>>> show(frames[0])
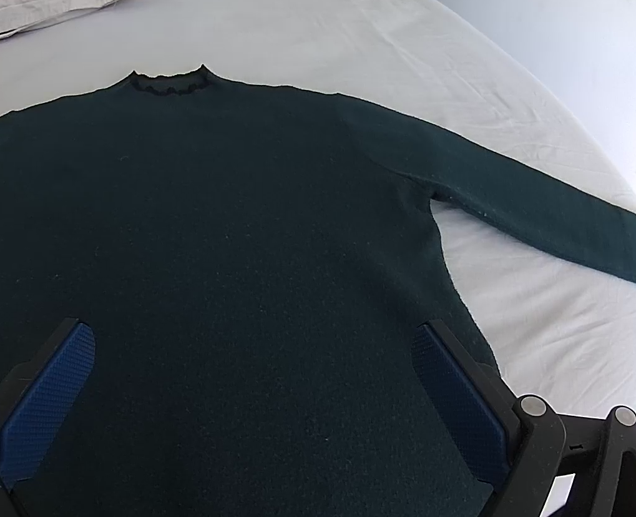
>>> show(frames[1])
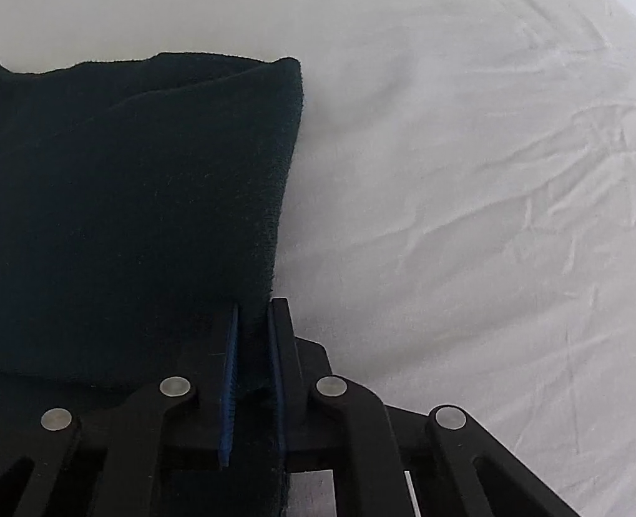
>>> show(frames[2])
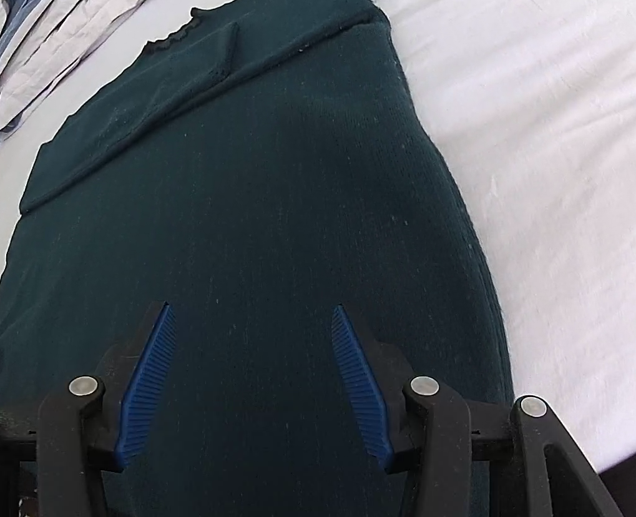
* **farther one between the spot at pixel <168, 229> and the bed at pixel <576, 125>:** the spot at pixel <168, 229>
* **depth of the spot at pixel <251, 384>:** 18.2 centimetres
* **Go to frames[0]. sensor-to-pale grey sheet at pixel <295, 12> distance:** 62.7 centimetres
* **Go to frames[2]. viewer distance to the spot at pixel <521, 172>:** 17.4 centimetres
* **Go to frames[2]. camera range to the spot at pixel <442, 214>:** 17.8 centimetres
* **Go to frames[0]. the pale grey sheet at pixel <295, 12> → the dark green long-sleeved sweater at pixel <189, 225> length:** 55.9 centimetres
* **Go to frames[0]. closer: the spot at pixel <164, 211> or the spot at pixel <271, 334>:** the spot at pixel <271, 334>
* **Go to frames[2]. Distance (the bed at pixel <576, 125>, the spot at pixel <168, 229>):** 26.9 centimetres
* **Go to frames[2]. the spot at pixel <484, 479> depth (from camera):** 11.8 centimetres
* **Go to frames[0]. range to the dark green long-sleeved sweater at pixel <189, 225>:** 28.8 centimetres
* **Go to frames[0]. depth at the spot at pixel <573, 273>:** 34.2 centimetres
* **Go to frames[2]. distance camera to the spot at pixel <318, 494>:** 14.7 centimetres
